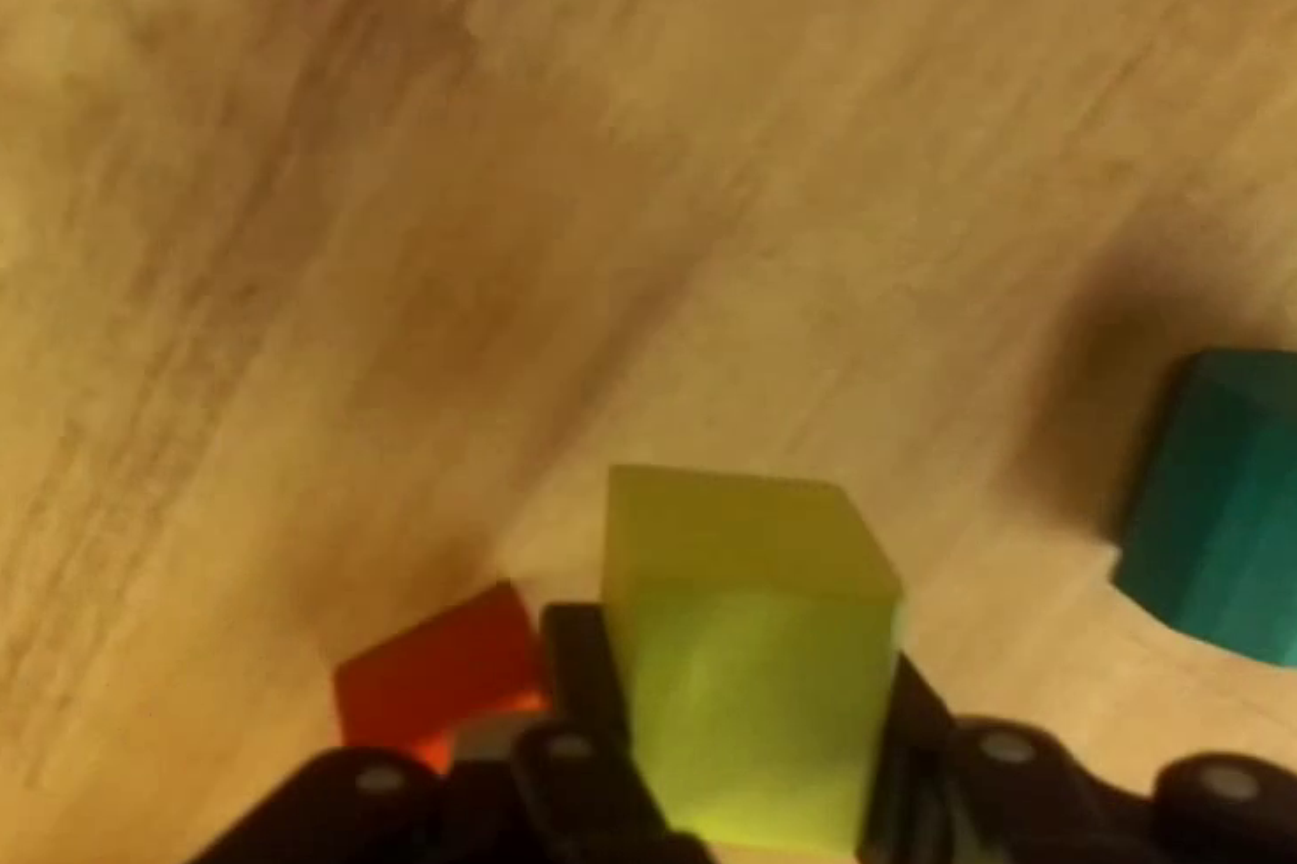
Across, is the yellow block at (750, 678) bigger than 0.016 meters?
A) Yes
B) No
A) Yes

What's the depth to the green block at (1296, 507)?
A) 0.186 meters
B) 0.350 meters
A) 0.186 meters

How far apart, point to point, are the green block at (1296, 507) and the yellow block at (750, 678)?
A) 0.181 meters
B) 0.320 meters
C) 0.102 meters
C) 0.102 meters

